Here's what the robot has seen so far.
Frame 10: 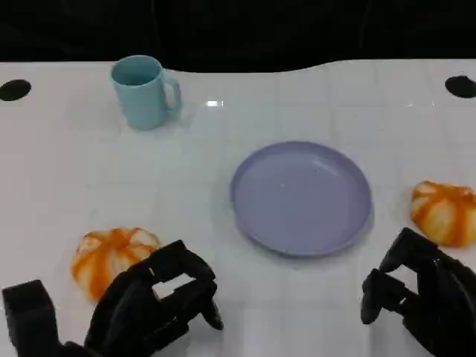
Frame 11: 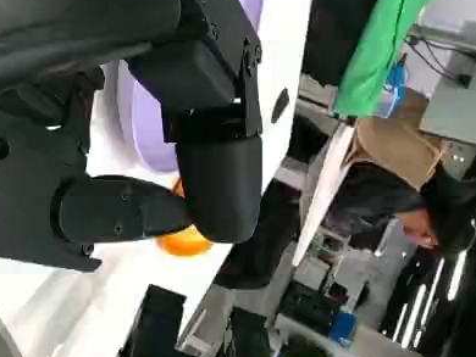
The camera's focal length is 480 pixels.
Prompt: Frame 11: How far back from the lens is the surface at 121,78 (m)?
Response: ~0.28 m

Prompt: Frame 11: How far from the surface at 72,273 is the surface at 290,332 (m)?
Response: ~4.96 m

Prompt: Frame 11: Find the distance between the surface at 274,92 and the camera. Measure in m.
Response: ~0.68 m

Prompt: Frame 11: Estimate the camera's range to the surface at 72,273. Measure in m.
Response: ~0.34 m

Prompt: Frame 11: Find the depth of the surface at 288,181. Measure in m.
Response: ~1.34 m

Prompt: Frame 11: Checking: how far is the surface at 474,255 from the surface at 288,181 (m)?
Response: ~4.17 m

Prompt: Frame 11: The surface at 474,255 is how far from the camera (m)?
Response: ~4.87 m

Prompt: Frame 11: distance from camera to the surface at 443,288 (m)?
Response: ~4.86 m

